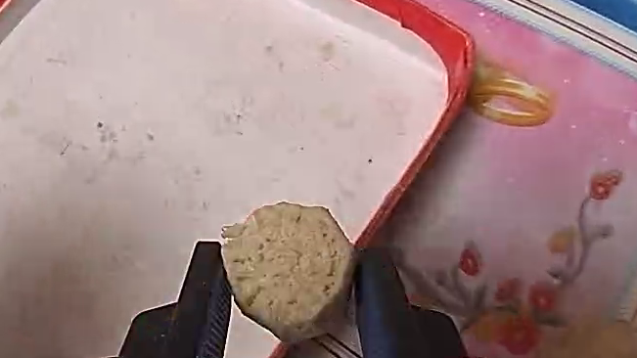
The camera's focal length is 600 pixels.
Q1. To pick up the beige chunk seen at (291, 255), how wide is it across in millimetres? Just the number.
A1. 24

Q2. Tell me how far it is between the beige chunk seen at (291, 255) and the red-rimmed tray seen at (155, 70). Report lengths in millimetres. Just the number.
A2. 148

